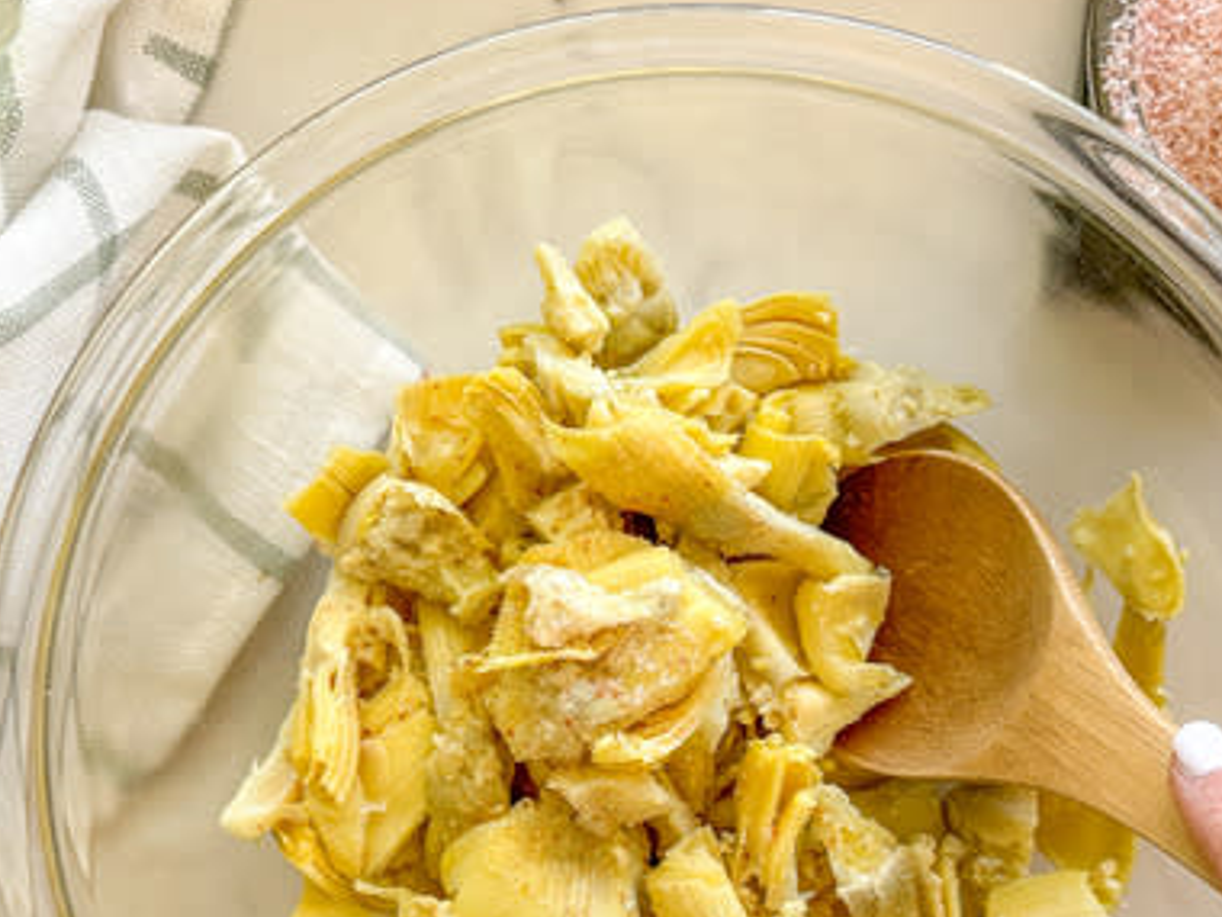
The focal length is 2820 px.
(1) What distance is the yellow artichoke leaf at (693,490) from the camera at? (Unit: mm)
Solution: about 404 mm
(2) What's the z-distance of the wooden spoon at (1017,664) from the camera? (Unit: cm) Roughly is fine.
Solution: about 41 cm
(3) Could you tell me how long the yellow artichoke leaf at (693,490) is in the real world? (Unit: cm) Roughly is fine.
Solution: about 5 cm
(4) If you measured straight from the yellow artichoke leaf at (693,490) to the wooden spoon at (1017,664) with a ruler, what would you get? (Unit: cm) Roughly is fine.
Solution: about 6 cm
